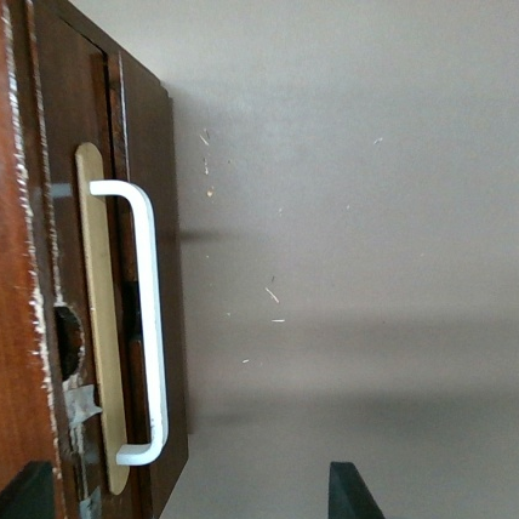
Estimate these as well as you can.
1. Determine the left-right offset of the handle seen at (149, 326) from the fingertips.
Left by 3.0 centimetres.
2. I'm the arm. In my wrist camera, how far is the handle seen at (149, 326) above or below where I'm pointing?
Up by 3.7 centimetres.
3. What distance is the handle seen at (149, 326) from the camera at?
Approx. 25.9 centimetres.
